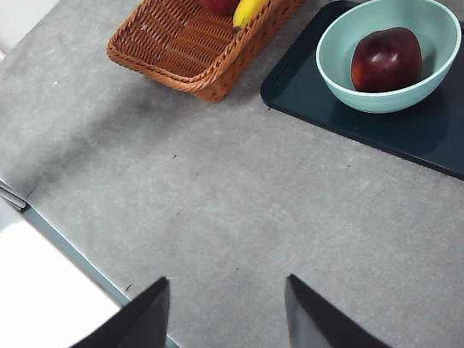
Does the dark tray at (443, 133) lie on the left-hand or right-hand side of the gripper?
From what I can see, right.

Does the teal bowl at (434, 24) lie on the left-hand or right-hand side of the gripper?
From what I can see, right.

Need depth of the teal bowl at (434, 24) from the camera.
About 349 mm from the camera.

gripper pushed 340 mm where it points... still short of the dark tray at (443, 133)?
no

